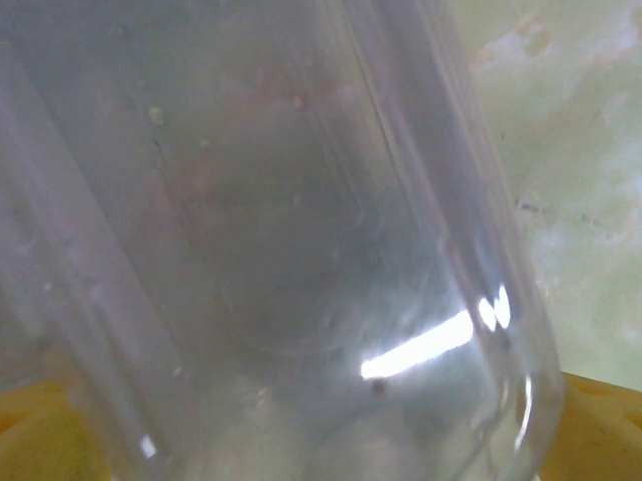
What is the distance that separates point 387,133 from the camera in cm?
9.4

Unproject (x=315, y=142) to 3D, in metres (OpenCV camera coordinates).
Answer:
(-0.001, -0.023, 0.092)

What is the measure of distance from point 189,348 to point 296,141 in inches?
2.16

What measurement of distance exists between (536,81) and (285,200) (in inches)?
2.67

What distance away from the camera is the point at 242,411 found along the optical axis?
0.097 meters

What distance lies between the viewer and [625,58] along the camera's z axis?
9.8 centimetres

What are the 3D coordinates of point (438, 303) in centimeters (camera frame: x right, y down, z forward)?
(3.0, 1.6, 10.0)

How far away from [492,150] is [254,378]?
0.081m

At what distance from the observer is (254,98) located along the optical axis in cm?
8.9

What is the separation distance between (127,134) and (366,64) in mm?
56

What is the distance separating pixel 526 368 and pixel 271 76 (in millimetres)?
98

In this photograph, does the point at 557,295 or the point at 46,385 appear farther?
the point at 557,295

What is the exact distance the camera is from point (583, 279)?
0.347 ft

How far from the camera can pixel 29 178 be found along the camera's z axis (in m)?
0.086

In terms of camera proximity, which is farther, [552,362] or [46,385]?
[552,362]

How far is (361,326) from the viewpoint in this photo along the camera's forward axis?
0.323 feet

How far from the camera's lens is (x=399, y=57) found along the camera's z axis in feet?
0.299

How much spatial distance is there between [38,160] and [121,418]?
6.1 cm

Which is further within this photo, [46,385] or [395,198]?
[395,198]

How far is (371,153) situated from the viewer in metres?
0.094

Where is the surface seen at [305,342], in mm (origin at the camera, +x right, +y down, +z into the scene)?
(-4, 25, 97)
